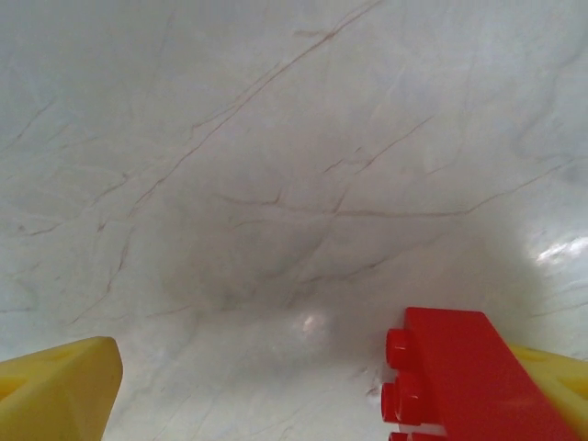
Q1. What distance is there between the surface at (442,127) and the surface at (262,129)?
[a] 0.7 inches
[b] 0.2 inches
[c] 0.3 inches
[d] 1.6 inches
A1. [d] 1.6 inches

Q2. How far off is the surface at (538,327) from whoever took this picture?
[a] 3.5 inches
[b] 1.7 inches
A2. [a] 3.5 inches

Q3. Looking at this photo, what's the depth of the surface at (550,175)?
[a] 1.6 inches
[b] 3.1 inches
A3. [b] 3.1 inches

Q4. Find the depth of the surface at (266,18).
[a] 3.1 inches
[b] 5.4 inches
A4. [a] 3.1 inches

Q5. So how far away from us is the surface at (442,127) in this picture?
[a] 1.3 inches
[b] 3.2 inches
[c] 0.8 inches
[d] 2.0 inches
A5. [b] 3.2 inches

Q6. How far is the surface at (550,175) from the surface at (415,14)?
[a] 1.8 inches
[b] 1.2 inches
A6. [a] 1.8 inches

